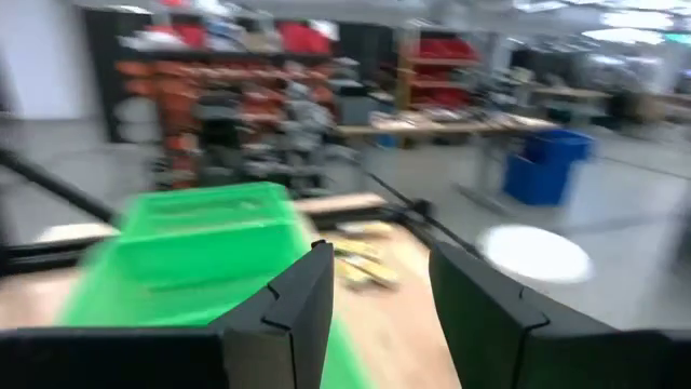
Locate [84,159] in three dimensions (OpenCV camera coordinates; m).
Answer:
(-2.600, -0.361, 3.415)

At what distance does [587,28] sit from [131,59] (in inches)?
214.12

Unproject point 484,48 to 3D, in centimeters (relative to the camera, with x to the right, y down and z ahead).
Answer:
(178.7, -192.2, 450.2)

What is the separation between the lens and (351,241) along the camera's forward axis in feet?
2.16

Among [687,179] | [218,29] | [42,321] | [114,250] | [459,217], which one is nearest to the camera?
[114,250]

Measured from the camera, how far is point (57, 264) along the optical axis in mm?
572

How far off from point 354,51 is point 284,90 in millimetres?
2468

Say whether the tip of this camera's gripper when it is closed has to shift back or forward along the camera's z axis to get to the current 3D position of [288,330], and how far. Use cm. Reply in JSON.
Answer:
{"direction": "back", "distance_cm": 5.2}

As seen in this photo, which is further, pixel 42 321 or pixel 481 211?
pixel 481 211

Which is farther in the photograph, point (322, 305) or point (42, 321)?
point (42, 321)

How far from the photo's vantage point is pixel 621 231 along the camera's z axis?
2519 millimetres

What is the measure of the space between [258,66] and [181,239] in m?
1.95

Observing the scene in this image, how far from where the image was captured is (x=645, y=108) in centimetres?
470.2

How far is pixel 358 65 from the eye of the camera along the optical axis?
168.55 inches

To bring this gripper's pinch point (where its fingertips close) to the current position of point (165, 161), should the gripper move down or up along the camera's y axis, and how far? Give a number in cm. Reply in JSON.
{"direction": "up", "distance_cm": 6.8}

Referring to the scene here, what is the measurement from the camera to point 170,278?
0.29 metres

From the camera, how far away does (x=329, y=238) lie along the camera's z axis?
2.260 ft

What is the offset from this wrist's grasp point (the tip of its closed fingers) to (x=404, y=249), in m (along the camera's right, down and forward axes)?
(0.100, 0.084, 0.564)

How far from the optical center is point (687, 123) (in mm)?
4556

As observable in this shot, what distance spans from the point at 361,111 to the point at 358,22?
8.777 feet

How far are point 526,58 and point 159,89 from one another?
14.225ft

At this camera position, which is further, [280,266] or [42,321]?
[42,321]

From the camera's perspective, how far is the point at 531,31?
468.1 centimetres

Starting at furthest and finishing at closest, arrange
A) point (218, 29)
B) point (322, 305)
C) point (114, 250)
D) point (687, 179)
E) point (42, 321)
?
point (687, 179) > point (218, 29) > point (42, 321) > point (114, 250) > point (322, 305)

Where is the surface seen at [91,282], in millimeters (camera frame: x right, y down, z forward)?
(-169, 57, 227)

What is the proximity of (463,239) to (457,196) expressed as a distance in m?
0.85

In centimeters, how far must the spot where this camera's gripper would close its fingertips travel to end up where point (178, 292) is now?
25.0
